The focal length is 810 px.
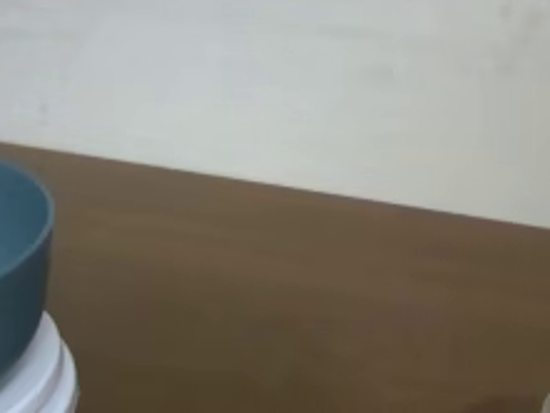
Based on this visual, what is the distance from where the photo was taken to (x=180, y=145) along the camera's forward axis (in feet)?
2.172

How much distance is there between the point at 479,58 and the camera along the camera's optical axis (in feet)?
1.877

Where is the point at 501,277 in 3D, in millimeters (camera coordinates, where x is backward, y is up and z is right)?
(-530, -47, 153)

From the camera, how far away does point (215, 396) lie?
0.399m

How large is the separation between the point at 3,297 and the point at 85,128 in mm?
399

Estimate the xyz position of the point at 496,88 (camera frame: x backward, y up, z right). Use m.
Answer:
(-0.576, 0.085, 0.160)

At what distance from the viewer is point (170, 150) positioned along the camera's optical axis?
66.5cm

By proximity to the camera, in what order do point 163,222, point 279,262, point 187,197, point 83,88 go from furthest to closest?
point 83,88 > point 187,197 > point 163,222 > point 279,262

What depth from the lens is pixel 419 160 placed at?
61.2 centimetres

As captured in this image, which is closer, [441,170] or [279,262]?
[279,262]

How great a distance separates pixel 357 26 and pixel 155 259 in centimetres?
21.9

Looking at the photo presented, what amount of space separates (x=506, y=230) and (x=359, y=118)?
0.139 metres

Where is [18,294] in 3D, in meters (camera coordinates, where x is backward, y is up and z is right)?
(-0.303, -0.032, -0.091)

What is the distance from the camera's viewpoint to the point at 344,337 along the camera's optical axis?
454 mm

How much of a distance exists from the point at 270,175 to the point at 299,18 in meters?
0.124

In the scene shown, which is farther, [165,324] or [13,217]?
[165,324]

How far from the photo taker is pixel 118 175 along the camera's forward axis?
0.651m

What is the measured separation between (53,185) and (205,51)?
5.90 inches

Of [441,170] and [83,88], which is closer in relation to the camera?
[441,170]

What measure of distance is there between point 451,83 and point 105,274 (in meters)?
0.275

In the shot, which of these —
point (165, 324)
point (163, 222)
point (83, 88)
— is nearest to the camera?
point (165, 324)

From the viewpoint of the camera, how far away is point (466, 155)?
0.600m

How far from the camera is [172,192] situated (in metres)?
0.627
